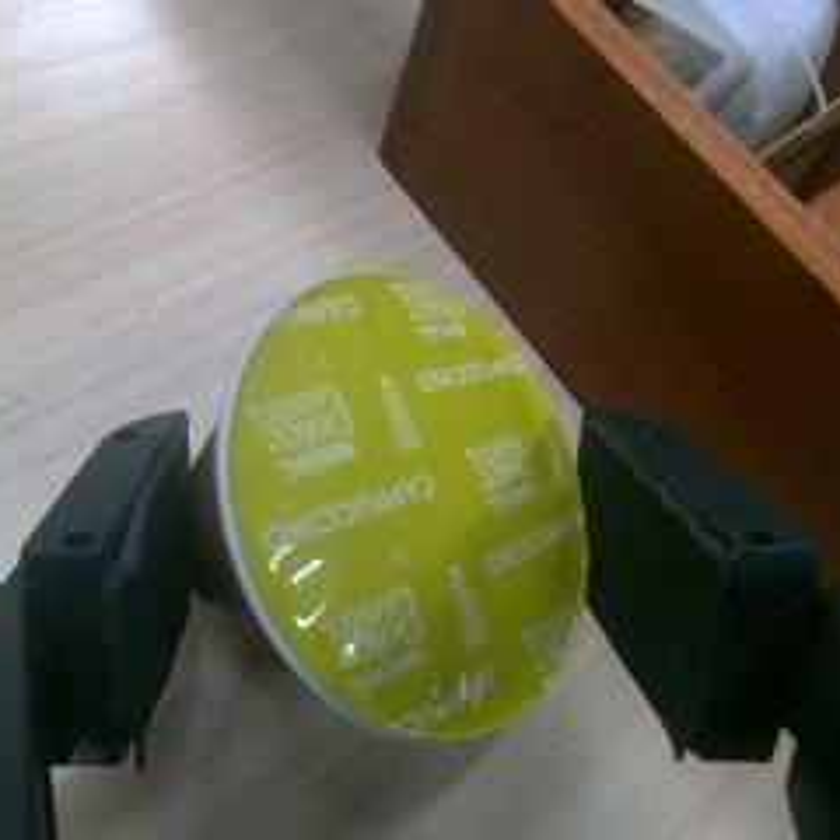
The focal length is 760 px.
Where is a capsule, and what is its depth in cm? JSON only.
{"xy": [393, 509], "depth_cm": 7.7}
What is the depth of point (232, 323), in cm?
13.3
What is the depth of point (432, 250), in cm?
14.5
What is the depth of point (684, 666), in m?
0.07
